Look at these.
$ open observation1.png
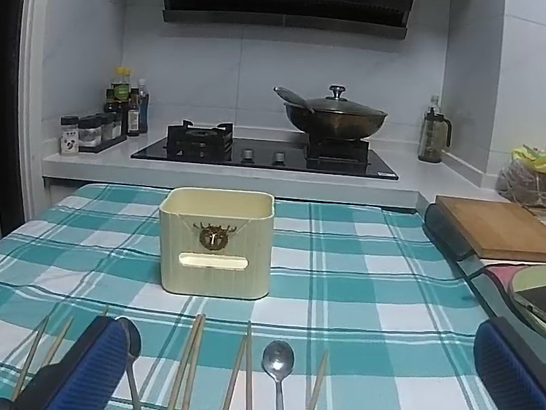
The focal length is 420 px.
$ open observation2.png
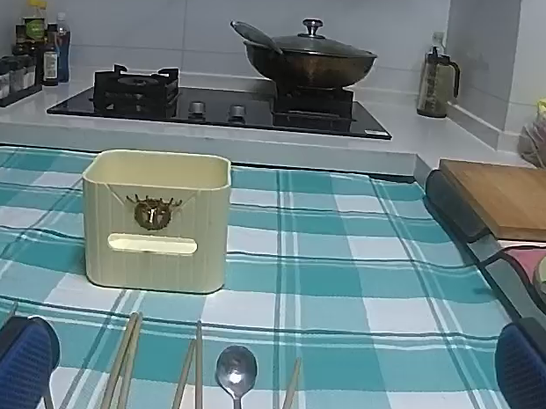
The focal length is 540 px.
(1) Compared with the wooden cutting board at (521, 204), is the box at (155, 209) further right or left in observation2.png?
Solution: left
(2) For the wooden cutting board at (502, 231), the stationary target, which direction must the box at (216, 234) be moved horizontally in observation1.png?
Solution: right
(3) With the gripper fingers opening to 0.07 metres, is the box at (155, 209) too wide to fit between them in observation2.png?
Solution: yes
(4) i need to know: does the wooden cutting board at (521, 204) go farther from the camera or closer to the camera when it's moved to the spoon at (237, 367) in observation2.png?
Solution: closer
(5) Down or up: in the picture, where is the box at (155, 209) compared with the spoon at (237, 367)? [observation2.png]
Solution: up
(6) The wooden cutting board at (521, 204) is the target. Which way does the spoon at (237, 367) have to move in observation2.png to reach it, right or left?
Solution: right
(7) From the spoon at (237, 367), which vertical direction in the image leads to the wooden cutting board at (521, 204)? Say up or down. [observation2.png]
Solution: up
